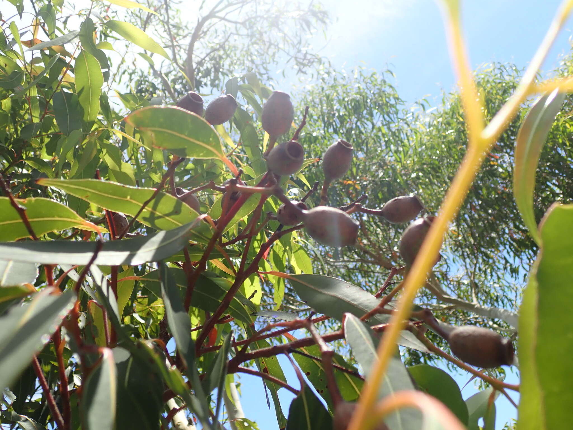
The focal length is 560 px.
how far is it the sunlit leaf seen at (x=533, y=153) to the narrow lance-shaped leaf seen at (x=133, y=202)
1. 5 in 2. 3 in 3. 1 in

1. 5 in

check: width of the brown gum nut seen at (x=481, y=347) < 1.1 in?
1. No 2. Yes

2. Yes

